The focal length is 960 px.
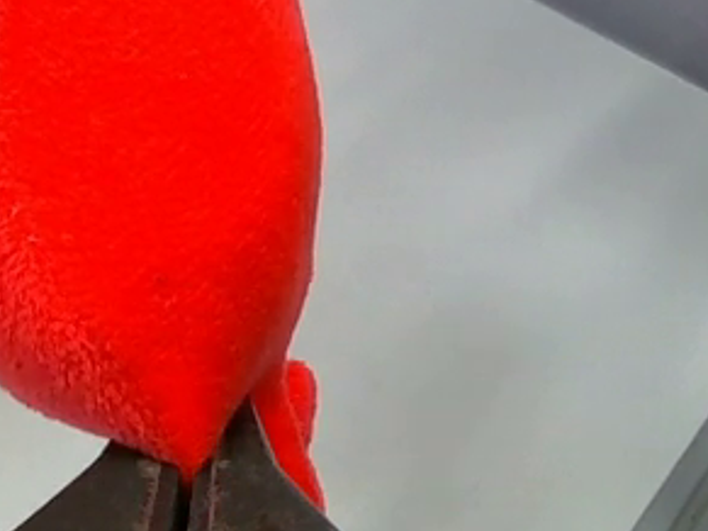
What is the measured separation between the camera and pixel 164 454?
0.105 m

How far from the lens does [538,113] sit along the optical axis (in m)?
0.685

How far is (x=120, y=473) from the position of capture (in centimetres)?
10.1

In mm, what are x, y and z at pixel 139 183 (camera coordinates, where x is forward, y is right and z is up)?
(104, -24, 9)

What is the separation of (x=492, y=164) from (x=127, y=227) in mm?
554

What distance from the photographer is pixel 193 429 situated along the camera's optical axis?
4.25 inches

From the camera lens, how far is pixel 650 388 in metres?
0.546

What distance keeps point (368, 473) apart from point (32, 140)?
15.52 inches

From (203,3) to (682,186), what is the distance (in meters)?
0.601

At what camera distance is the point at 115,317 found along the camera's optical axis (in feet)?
0.334

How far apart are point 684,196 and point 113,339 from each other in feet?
1.995

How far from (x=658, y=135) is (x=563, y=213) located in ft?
0.397

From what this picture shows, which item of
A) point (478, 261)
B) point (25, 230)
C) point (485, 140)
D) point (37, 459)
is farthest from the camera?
point (485, 140)

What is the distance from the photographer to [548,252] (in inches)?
23.58

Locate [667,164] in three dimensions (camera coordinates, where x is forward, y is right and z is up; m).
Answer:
(0.675, 0.210, 0.068)

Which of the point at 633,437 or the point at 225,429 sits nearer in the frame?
the point at 225,429

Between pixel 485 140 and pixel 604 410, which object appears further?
pixel 485 140

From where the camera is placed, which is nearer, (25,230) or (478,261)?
(25,230)

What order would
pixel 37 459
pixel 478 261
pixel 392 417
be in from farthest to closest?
1. pixel 478 261
2. pixel 392 417
3. pixel 37 459

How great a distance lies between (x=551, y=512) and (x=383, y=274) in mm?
163

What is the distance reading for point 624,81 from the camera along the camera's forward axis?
0.730 metres

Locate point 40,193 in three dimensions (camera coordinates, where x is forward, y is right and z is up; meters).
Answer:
(0.100, -0.034, 0.008)

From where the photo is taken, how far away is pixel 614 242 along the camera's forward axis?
0.617m
